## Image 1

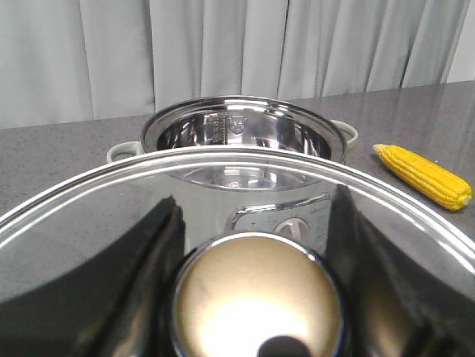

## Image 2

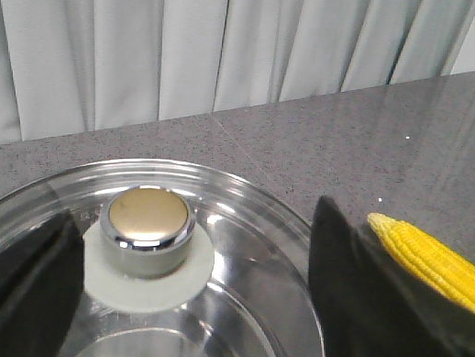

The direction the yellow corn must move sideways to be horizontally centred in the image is left.
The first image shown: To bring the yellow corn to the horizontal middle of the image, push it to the left.
